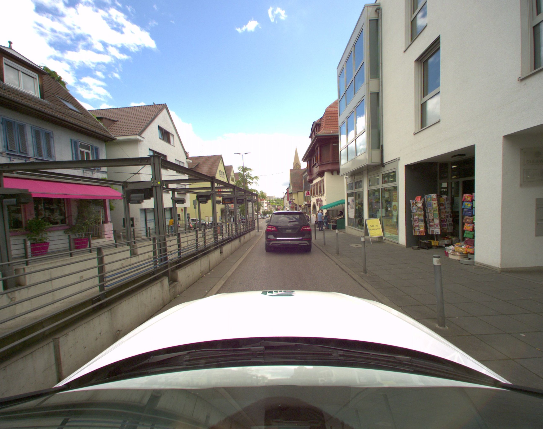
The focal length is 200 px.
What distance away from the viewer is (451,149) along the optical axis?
18.2 feet

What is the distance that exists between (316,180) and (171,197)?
1678cm

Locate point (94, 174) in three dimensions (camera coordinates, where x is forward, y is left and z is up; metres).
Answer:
(13.25, 11.77, 2.50)

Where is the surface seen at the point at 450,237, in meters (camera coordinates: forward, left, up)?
(7.34, -6.34, -0.85)

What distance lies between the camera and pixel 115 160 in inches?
145

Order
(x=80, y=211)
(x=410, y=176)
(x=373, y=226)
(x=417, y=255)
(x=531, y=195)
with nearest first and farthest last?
(x=531, y=195)
(x=417, y=255)
(x=410, y=176)
(x=373, y=226)
(x=80, y=211)

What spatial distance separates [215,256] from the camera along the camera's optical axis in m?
6.02

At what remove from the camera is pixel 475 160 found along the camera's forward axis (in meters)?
4.92

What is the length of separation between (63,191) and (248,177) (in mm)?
16470

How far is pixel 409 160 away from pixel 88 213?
55.2 ft

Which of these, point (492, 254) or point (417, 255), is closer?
point (492, 254)

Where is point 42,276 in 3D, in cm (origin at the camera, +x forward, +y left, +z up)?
(419, 480, -129)

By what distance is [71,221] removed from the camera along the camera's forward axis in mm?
11731

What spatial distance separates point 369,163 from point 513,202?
5241mm

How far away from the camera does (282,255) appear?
301 inches

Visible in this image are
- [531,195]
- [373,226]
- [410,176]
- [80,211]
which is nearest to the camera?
[531,195]

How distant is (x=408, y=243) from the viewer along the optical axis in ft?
25.4

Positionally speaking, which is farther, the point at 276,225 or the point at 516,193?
the point at 276,225

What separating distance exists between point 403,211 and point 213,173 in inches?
1359

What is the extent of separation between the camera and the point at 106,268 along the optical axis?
572 cm

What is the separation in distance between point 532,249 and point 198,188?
10.8m

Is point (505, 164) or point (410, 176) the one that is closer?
point (505, 164)

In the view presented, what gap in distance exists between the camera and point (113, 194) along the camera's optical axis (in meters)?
13.2
